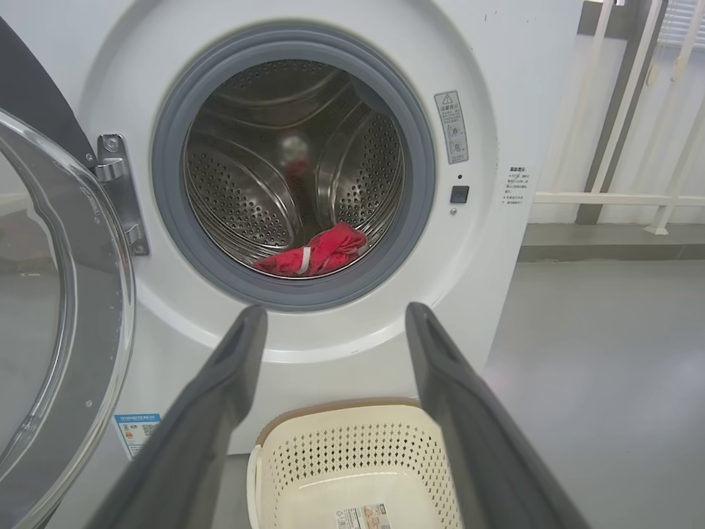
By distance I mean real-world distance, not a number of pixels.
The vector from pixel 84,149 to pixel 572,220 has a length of 1787 mm.
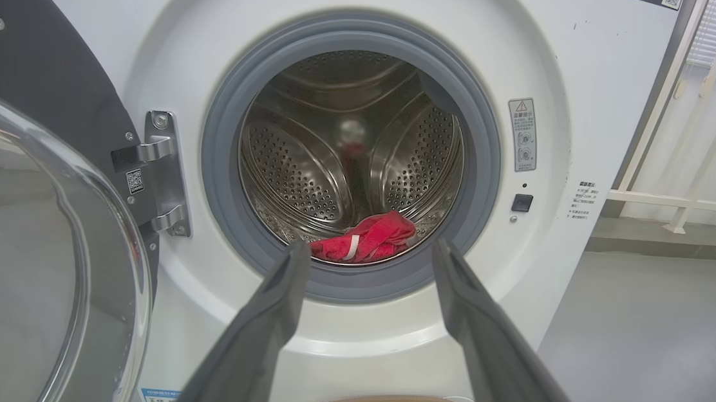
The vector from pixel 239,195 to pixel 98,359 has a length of 205 mm.
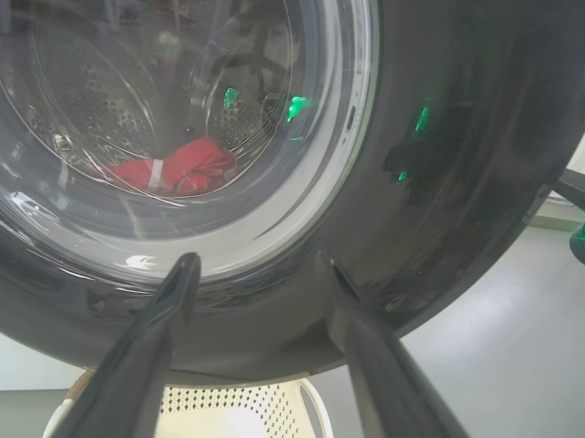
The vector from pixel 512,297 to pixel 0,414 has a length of 1264 mm.
